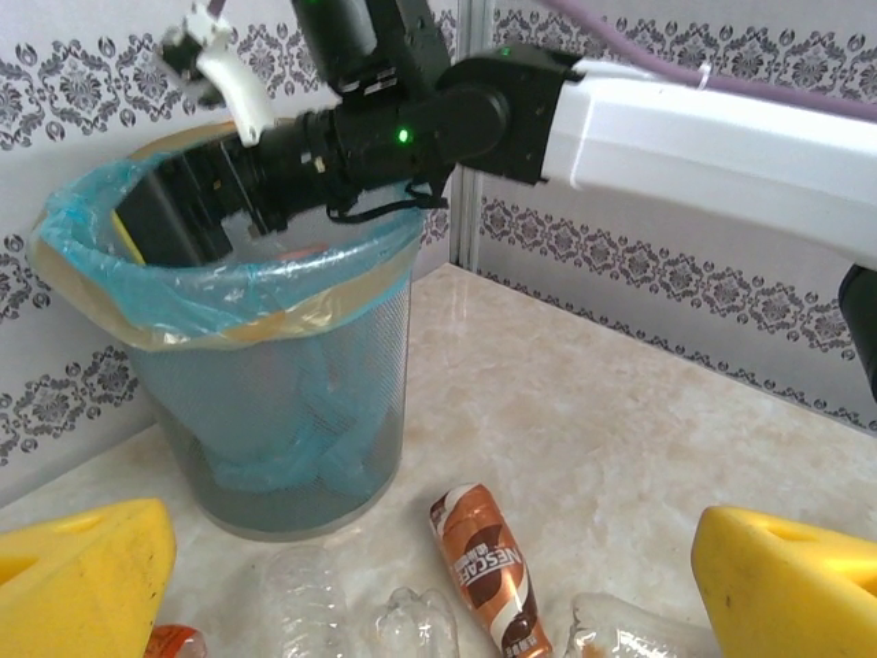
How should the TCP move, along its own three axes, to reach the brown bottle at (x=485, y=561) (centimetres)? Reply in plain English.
Using the gripper's own axes, the move from the fingertips to the brown bottle at (x=485, y=561) is 4.0cm right, 25.8cm down and 21.8cm forward.

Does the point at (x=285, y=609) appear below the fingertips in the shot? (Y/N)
Y.

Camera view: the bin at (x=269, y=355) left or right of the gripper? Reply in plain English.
To reach the bin at (x=269, y=355), the hand has to go left.

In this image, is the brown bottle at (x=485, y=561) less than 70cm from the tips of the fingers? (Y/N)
Y

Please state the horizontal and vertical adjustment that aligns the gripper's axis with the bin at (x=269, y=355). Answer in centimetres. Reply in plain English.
The in-plane displacement from the gripper axis to the bin at (x=269, y=355) amounts to 10.8cm left and 9.7cm down.

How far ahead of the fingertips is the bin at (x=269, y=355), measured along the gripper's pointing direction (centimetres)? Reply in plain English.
The gripper's remaining advance to be level with the bin at (x=269, y=355) is 24.3cm.

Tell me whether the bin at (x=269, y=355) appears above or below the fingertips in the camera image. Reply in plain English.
The bin at (x=269, y=355) appears above the fingertips in the camera image.

